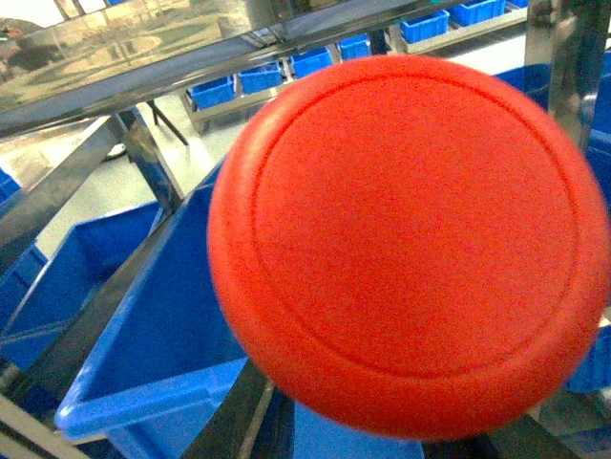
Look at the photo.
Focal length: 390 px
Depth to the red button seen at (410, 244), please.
I'd say 66 mm.

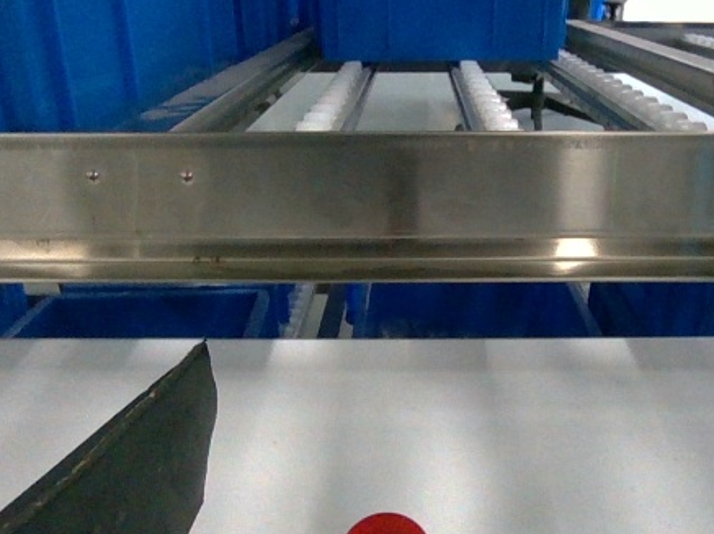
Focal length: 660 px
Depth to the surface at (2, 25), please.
I'd say 385 mm.

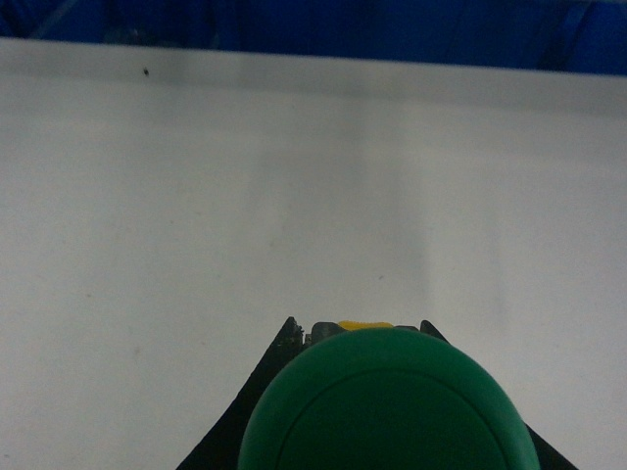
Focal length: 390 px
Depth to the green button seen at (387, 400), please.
I'd say 59 mm.

